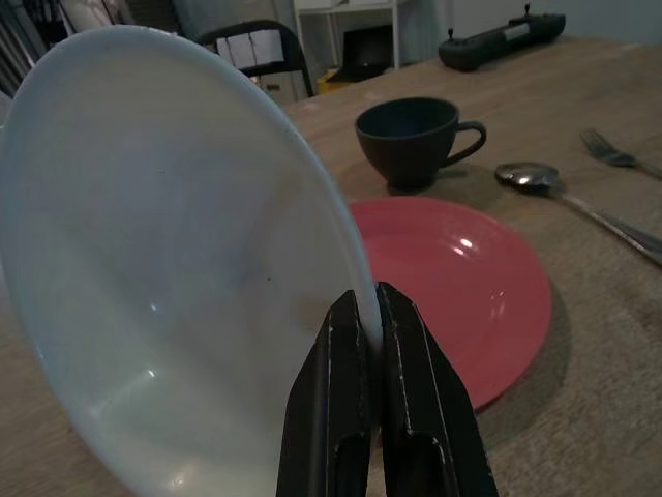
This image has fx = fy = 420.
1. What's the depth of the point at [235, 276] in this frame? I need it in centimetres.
14.8
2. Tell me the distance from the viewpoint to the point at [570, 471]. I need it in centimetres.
19.7
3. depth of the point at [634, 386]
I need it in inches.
8.7
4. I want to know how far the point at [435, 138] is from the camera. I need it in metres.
0.356
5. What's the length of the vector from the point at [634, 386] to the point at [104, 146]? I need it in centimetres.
26.6
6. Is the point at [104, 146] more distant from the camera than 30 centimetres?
No
